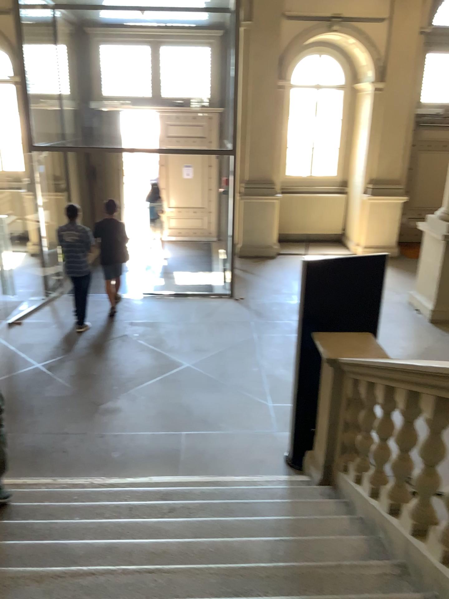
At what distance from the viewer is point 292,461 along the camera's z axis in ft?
14.0

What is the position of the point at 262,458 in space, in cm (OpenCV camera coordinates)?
(33, 143, 431)

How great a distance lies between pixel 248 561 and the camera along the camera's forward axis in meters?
2.38

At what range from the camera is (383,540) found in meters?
2.65

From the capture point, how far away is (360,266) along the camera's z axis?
12.7 feet

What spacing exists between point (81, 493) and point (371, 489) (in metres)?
1.93

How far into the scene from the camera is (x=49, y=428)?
15.8ft

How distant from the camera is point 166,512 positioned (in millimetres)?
3111

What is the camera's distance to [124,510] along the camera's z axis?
3.15 meters

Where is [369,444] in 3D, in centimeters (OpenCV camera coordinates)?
(92, 96, 317)

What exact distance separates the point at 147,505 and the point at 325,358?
1.56 m

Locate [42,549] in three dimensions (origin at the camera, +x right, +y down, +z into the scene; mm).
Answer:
(-931, 1318, 2566)

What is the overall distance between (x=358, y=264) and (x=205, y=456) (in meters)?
2.08

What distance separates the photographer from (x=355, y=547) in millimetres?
2611

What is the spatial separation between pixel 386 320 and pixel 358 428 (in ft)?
3.60

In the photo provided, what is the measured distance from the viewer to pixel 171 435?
15.3 feet

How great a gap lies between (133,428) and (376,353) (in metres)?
2.51
